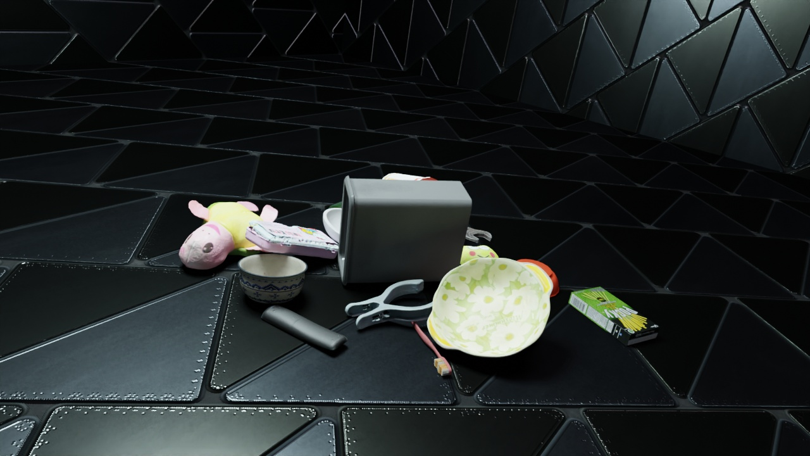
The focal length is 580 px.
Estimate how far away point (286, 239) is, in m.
1.08
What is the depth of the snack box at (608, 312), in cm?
109.8
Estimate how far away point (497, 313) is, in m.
0.93
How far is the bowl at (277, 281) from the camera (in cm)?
99.4
